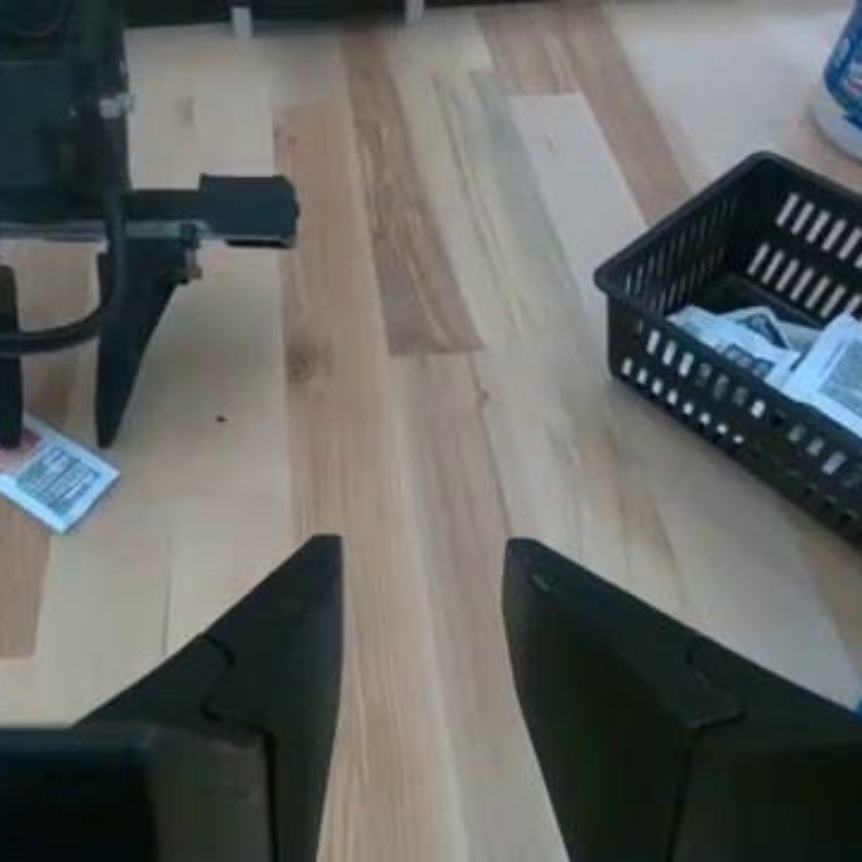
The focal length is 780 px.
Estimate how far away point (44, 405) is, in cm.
30.7
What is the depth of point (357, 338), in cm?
32.6
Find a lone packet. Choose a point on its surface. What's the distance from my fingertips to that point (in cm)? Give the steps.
Where the fingertips would meet: pixel (426, 563), depth ≈ 10.9 cm
Lone packet: pixel (41, 475), depth ≈ 28.7 cm
Ahead = object depth - fingertip depth = 28.7 - 10.9 = 17.8 cm
Right of the fingertips ≈ -12.5 cm
Down from the fingertips ≈ -0.2 cm
Straight-line distance = √(ahead² + right² + down²) = √(17.8² + (-12.5)² + (-0.2)²) = 21.8 cm
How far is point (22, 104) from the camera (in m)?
0.204
